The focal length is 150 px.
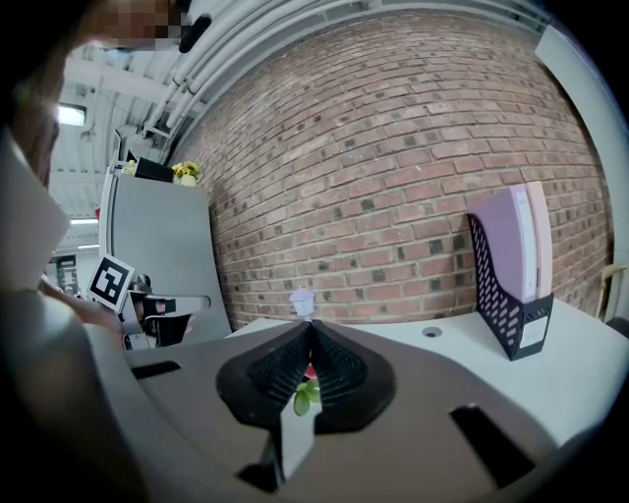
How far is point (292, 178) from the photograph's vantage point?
57.0cm

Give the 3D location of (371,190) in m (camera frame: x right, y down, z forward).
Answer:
(0.185, -0.192, 0.451)

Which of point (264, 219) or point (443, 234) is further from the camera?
point (264, 219)

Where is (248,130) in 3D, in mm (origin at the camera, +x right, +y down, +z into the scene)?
(-385, -679, 673)

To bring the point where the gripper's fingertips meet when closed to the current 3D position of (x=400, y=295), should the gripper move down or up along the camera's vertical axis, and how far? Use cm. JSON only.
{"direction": "down", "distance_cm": 10.0}

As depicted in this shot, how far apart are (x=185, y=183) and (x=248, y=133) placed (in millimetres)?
449

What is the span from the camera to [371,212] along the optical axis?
0.463m

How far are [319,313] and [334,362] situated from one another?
1.710ft

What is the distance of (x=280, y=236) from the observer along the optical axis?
61.3 centimetres

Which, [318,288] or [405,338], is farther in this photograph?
[318,288]

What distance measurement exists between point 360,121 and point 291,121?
0.319 meters

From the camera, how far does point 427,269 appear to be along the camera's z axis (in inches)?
15.68

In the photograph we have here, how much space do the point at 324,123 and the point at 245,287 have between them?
0.858m

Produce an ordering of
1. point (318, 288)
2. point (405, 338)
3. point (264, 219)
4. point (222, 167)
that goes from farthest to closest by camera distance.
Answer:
point (222, 167), point (264, 219), point (318, 288), point (405, 338)

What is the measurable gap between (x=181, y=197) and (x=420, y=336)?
1.139m

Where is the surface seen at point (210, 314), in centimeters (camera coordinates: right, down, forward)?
(-54.3, 34.4, 64.0)

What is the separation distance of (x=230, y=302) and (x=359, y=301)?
2.492 ft

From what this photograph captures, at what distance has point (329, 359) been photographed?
81 millimetres

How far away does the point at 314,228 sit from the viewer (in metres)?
0.546

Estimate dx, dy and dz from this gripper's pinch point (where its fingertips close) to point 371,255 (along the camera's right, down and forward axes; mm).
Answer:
(189, -29, 363)

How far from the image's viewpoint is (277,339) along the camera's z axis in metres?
0.076

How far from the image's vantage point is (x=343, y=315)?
0.521 m

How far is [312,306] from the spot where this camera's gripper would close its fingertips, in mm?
340

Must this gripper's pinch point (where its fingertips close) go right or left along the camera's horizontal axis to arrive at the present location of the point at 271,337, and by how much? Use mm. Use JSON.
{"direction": "left", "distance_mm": 19}

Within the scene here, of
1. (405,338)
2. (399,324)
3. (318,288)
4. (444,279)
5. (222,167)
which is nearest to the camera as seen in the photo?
(405,338)

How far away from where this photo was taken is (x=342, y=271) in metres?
0.514
